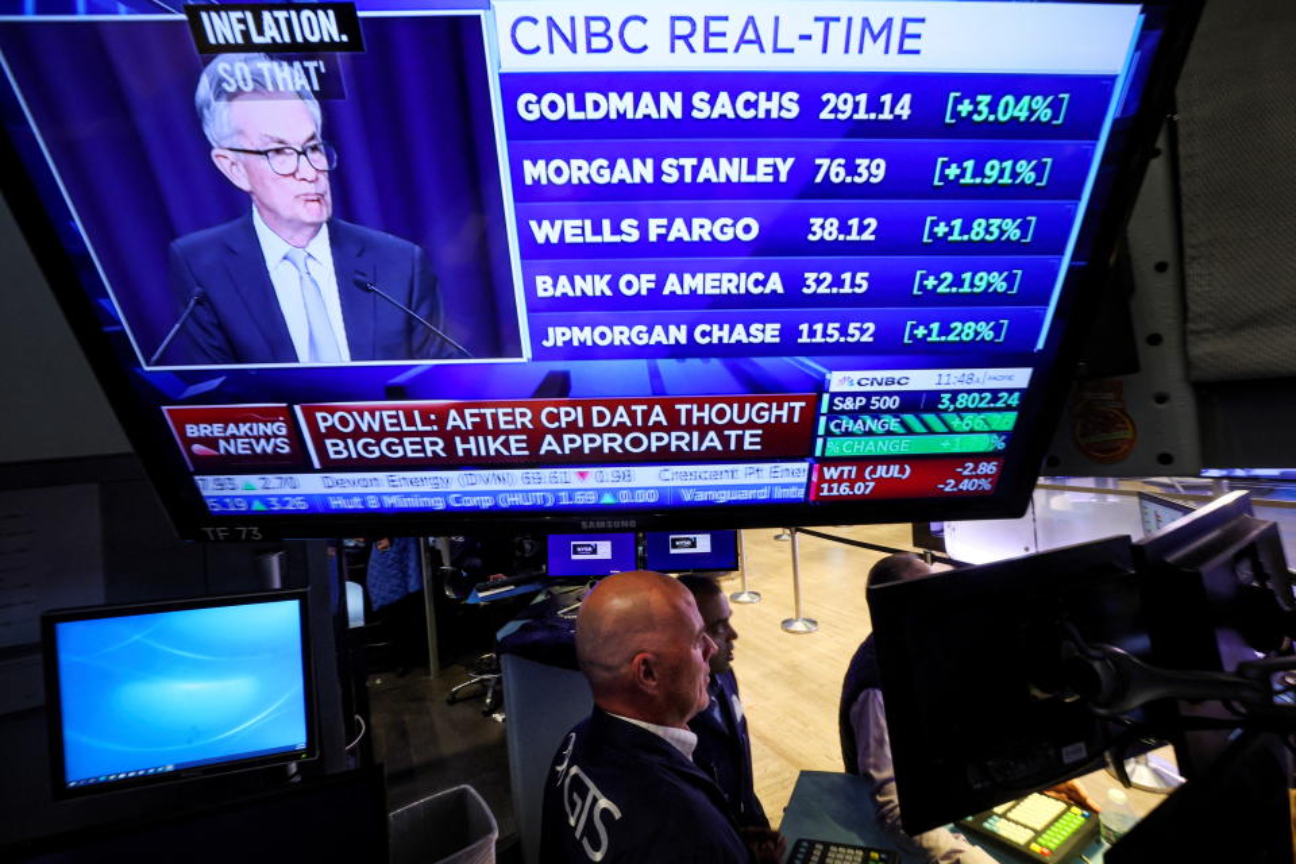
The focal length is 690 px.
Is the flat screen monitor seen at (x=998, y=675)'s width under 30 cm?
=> no
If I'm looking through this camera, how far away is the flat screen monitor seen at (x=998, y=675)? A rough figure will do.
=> around 97 cm
